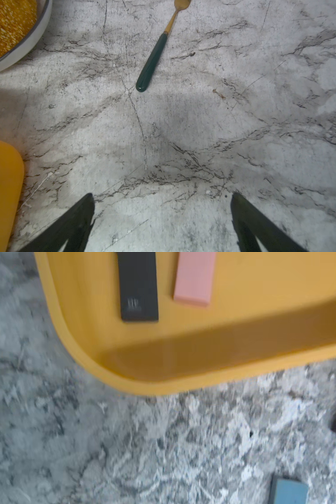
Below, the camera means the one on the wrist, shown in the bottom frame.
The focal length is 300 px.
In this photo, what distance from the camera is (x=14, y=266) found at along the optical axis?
8.80 inches

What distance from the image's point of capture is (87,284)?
0.217 meters

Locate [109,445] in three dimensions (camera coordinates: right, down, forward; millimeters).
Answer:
(-40, 45, 206)

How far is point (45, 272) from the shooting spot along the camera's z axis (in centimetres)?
15.5

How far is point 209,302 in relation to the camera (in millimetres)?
222

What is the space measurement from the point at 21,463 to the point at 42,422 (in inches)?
1.17

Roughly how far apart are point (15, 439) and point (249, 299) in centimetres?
18.6

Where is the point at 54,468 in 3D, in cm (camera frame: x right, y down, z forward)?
(-7.7, 5.9, 20.2)

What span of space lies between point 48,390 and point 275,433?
16.2 centimetres

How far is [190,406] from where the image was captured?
213 mm

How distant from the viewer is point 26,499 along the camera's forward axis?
0.198m

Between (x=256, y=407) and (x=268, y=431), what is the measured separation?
0.019 metres

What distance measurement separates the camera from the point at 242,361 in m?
0.216

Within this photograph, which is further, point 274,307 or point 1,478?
point 274,307

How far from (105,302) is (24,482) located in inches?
4.99

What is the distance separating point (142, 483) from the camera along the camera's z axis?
203 millimetres

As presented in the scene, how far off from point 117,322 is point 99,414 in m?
0.060

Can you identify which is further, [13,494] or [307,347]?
[307,347]

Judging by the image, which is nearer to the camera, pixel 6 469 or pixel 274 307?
pixel 6 469

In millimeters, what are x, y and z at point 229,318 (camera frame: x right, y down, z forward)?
(44, -37, 221)

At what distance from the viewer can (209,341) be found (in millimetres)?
218
